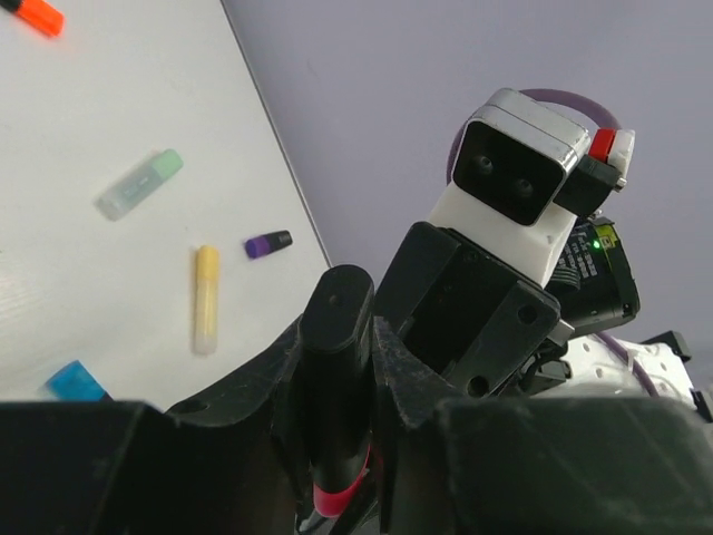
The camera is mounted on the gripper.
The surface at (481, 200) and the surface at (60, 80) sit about 15.7 inches from each other.
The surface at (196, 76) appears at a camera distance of 22.3 inches.
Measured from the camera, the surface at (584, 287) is 9.0 inches away.
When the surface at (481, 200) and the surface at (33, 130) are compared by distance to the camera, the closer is the surface at (481, 200).
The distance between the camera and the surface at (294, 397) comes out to 3.1 inches.
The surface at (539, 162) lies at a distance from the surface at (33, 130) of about 15.3 inches.
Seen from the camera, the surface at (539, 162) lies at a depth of 6.2 inches.
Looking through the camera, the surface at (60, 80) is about 15.1 inches away.
